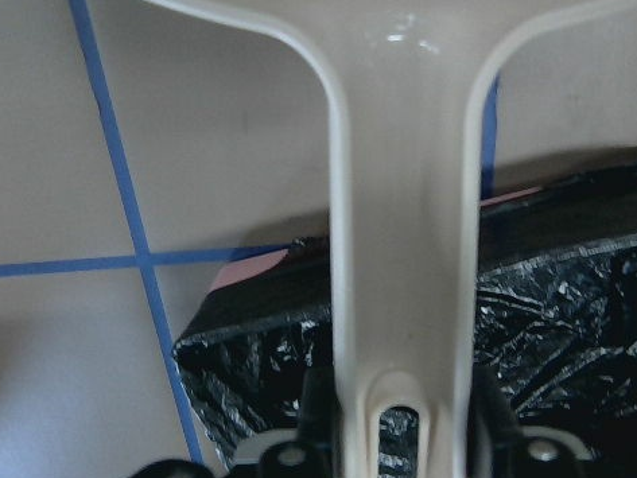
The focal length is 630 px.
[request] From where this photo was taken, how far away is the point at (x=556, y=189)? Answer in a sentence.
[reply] The range from the camera to the point at (x=556, y=189) is 39 centimeters.
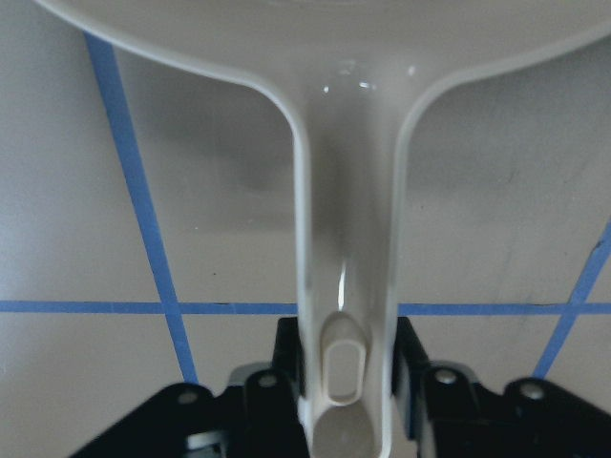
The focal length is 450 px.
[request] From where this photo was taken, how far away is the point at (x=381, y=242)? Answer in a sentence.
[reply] The range from the camera to the point at (x=381, y=242) is 17 centimeters.
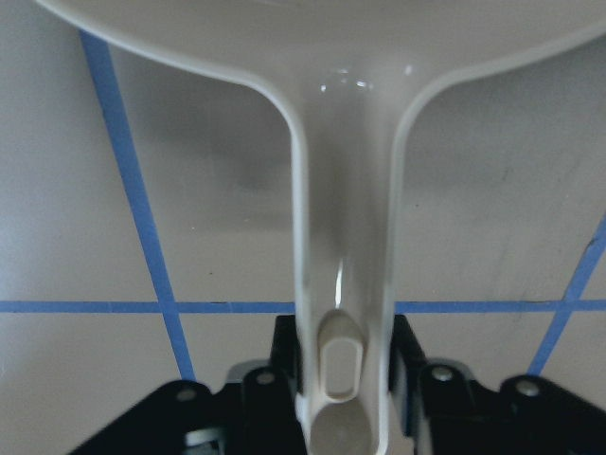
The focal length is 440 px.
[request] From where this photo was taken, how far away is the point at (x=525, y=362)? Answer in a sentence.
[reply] The range from the camera to the point at (x=525, y=362) is 30 centimeters.
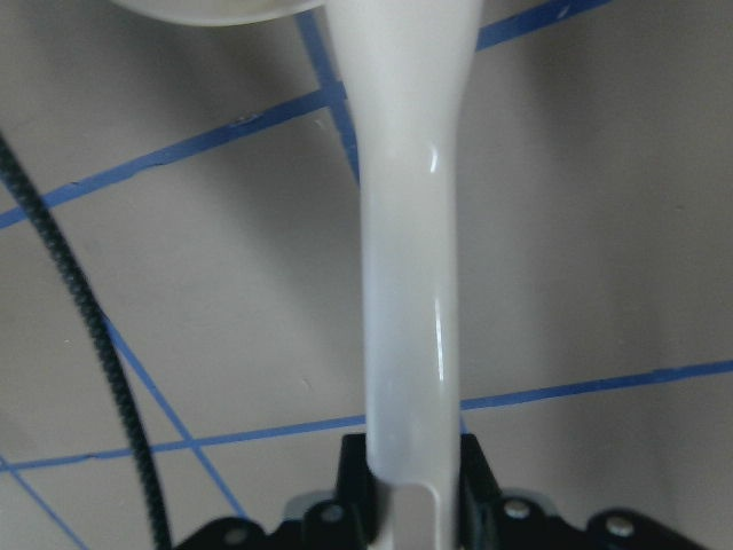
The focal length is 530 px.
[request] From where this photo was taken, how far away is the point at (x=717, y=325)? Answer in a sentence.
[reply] The range from the camera to the point at (x=717, y=325) is 32 centimeters.
